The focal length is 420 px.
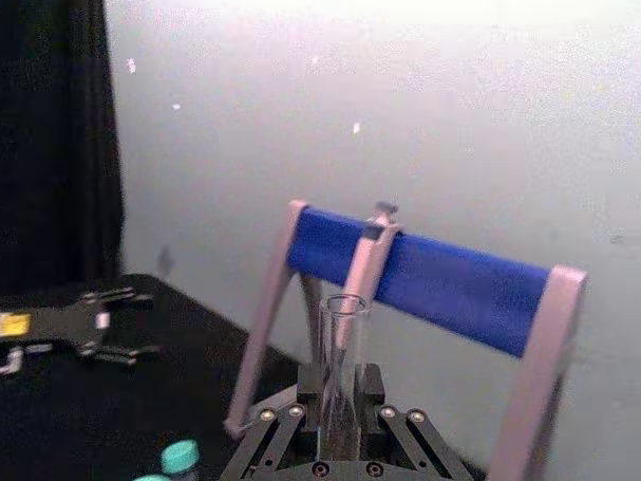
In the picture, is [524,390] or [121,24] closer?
[524,390]

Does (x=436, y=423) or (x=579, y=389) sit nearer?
(x=579, y=389)

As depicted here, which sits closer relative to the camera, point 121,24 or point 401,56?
point 401,56

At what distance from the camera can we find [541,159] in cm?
39.1

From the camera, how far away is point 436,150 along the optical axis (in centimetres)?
46.1

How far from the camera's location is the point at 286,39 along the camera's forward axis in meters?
0.588

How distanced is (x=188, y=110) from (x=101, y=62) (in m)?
0.329

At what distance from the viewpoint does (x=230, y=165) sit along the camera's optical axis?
0.712 m

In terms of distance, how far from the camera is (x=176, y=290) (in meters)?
0.882

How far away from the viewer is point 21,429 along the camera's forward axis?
46.3 cm

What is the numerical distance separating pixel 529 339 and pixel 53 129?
1.003 metres

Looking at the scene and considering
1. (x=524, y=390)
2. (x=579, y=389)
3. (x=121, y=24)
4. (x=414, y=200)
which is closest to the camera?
(x=524, y=390)

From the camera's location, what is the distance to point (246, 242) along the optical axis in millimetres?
712

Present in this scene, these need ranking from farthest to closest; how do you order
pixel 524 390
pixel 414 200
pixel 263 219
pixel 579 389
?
pixel 263 219 > pixel 414 200 > pixel 579 389 > pixel 524 390

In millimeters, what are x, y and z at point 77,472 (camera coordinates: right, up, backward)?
(-246, -235, -415)

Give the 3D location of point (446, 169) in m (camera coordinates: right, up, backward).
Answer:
(0.138, 0.078, -0.457)

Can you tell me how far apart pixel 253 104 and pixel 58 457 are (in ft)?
1.713

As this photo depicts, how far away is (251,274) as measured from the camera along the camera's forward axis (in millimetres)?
715

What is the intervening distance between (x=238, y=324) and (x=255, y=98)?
39.3cm

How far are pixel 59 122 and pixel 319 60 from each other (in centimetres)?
67.3

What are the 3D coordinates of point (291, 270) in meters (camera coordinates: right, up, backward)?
(-0.032, -0.034, -0.474)

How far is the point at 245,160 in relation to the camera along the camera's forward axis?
26.94 inches

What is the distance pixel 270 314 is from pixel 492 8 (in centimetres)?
38.7
